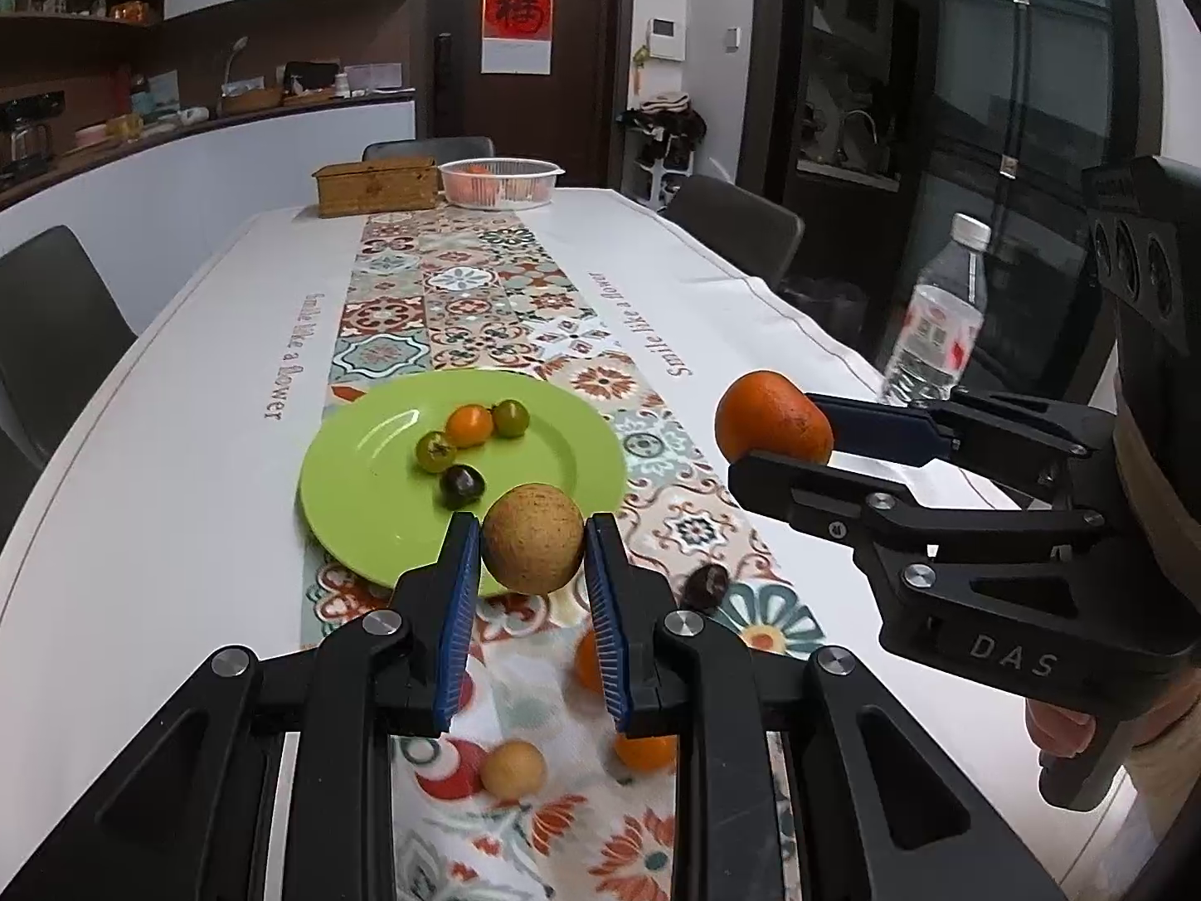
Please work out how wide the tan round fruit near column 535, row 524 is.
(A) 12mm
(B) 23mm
B
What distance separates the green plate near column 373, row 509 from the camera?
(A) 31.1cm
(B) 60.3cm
A
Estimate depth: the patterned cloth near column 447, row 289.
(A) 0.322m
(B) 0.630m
B
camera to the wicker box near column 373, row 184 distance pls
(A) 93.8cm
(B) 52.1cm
A
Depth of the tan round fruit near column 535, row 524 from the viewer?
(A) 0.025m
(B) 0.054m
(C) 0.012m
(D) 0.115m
D
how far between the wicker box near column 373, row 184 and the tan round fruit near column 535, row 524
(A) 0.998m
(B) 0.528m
A
